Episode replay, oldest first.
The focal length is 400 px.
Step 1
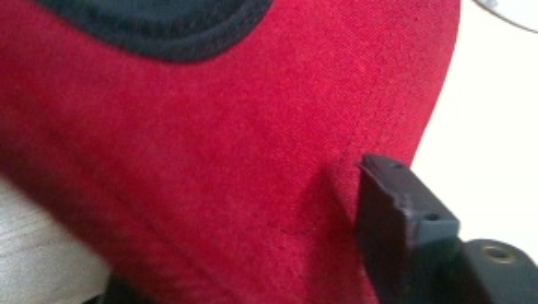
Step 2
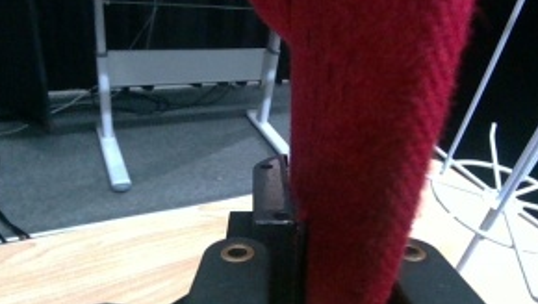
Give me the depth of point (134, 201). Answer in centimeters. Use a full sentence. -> The camera sees point (134, 201) at a depth of 145 cm.
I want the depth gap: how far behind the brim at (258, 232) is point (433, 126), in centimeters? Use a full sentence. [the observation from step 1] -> Measured from the camera, point (433, 126) sits behind the brim at (258, 232) by 6 cm.
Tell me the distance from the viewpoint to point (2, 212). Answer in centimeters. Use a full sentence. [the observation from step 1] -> From where the picture was taken, point (2, 212) is about 10 cm away.
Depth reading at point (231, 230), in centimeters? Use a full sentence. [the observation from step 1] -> The depth of point (231, 230) is 9 cm.
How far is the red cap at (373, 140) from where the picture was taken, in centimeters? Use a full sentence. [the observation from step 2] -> The camera is separated from the red cap at (373, 140) by 6 cm.
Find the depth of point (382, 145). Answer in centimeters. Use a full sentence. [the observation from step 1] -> The z-distance from the camera to point (382, 145) is 13 cm.
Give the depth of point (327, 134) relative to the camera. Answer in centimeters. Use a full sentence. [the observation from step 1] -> By my estimate, point (327, 134) is 12 cm from the camera.
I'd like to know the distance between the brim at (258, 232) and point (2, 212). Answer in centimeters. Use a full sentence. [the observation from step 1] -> From the brim at (258, 232) to point (2, 212) it is 6 cm.
